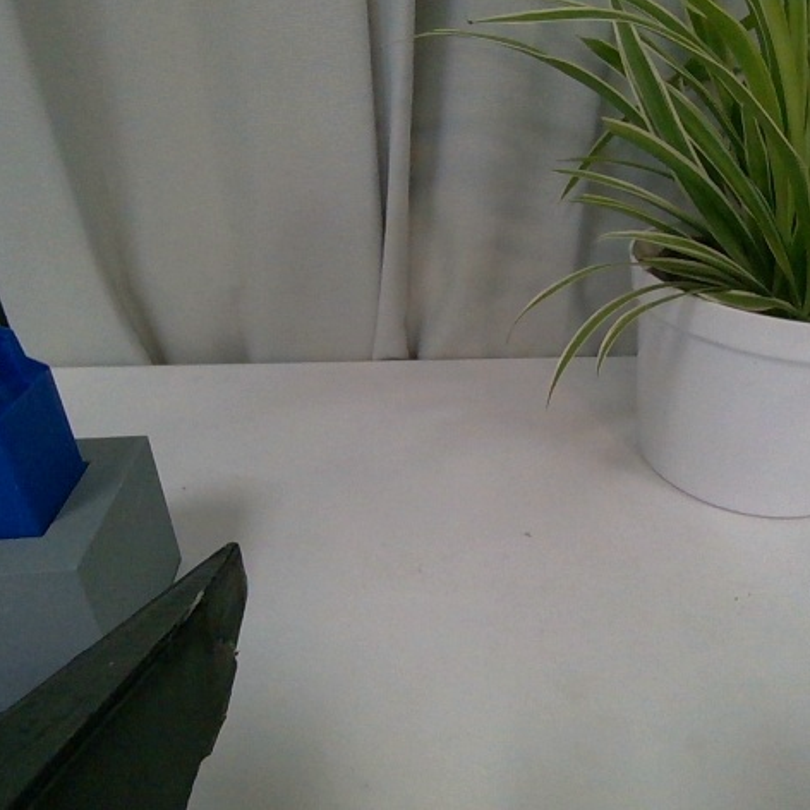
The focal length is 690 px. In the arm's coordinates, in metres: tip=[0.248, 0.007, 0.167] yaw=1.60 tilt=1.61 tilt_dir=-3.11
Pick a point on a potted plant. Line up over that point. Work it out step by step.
Potted plant: at (786, 390)
Spot straight below the gripper: below the picture
Error right in the picture ~ 0.156 m
Error up in the picture ~ 0.234 m
Picture right, in the arm's axes = (cos(yaw), sin(yaw)) = (cos(1.60), sin(1.60)) = (-0.029, 1.000)
Picture up, in the arm's axes = (-sin(yaw), cos(yaw)) = (-1.000, -0.029)
Move = error right * picture right + error up * picture up = 0.156 * (-0.029, 1.000) + 0.234 * (-1.000, -0.029) = (-0.239, 0.149) m
New position = tip + move = (0.248, 0.007) + (-0.239, 0.149) = (0.009, 0.156) m
Distance to move = sqrt((-0.239)**2 + 0.149**2) = 0.282 m
Already lined up (within 0.02 m)? 0.282 >= 0.02, so no
